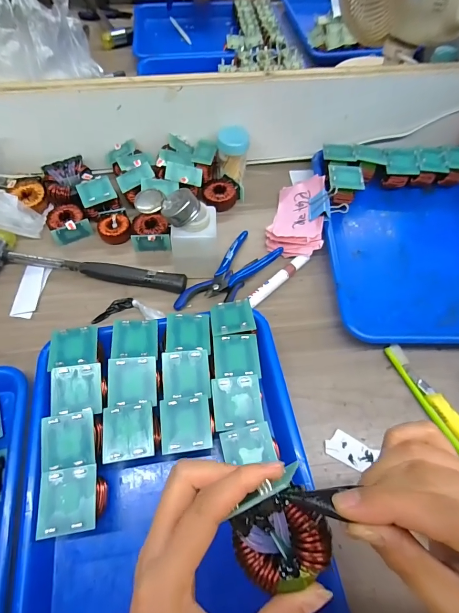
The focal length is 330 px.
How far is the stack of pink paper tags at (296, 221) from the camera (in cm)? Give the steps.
Opposite edges: (307, 179), (307, 256)
Actual span ≈ 10.6 cm
Span in the image = 256 − 179 = 77 px
Depth = focal length × actual span ÷ span in the image = 330 × 10.6 ÷ 77 = 45.4 cm
